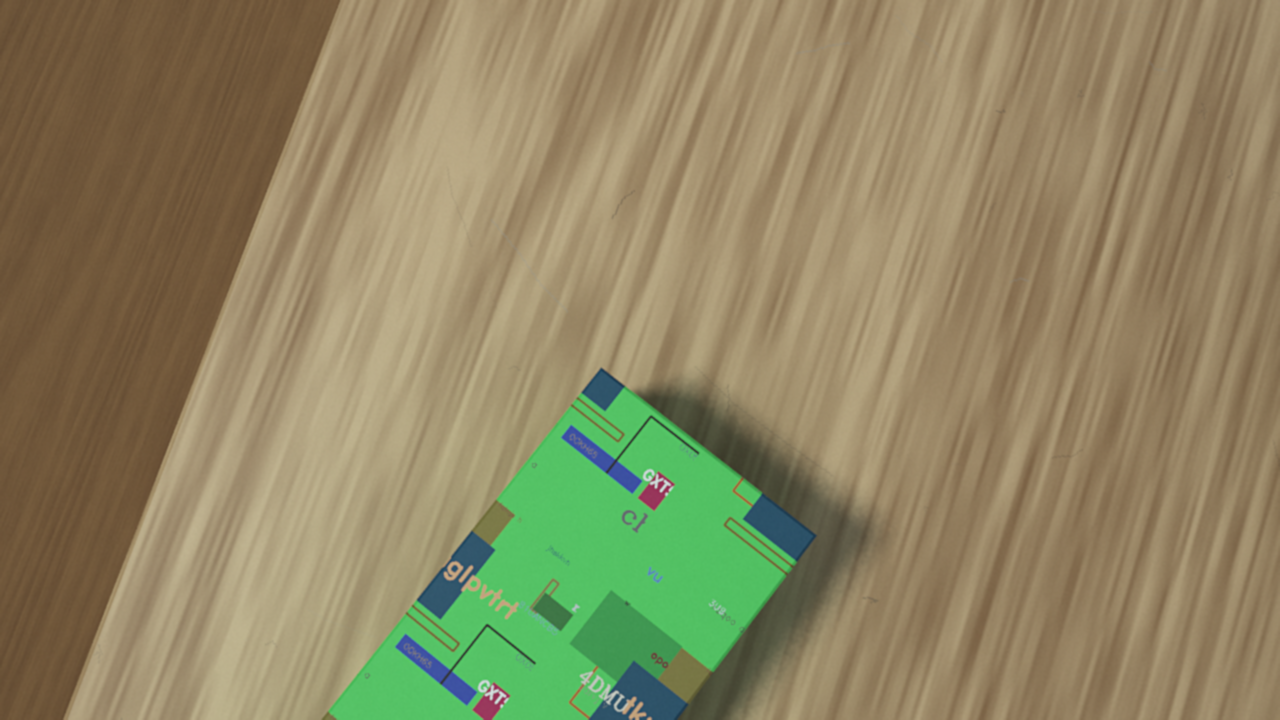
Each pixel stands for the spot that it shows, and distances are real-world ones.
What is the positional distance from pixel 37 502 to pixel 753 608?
91.3 cm

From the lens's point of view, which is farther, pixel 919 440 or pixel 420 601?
pixel 919 440

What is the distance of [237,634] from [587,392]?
14.7 centimetres

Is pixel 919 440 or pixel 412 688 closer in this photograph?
pixel 412 688

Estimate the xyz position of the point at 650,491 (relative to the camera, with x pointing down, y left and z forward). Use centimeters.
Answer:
(3.5, -0.3, 36.2)

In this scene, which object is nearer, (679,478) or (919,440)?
(679,478)

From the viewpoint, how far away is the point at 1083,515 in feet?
1.406

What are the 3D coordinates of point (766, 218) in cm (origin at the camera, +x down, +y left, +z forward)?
(-4.6, -4.1, 44.2)

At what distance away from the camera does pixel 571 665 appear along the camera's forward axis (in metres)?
0.356

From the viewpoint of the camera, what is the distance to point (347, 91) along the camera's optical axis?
1.470 ft

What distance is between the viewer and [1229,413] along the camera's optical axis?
1.420 feet

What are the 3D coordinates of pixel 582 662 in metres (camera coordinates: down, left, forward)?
(0.079, 0.015, 0.356)

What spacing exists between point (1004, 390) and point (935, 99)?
98mm

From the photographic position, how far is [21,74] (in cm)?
115.7

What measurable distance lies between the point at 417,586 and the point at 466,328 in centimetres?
8.3

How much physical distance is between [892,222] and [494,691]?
0.647ft

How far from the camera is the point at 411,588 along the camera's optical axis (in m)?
0.426

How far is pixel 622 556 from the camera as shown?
1.179 feet

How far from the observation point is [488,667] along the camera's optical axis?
0.356m

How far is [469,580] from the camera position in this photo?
14.12 inches

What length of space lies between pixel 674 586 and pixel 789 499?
0.270ft
